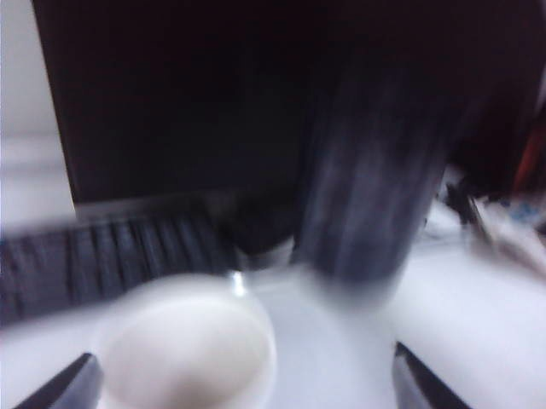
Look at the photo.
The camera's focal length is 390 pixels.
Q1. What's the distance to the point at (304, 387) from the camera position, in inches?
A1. around 12.3 inches

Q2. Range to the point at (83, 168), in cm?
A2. around 33.4 centimeters

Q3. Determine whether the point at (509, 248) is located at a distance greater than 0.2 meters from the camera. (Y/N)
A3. Y

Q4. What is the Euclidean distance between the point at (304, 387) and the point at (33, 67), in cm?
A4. around 38.3 centimeters

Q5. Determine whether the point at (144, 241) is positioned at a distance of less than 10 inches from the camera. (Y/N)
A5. N

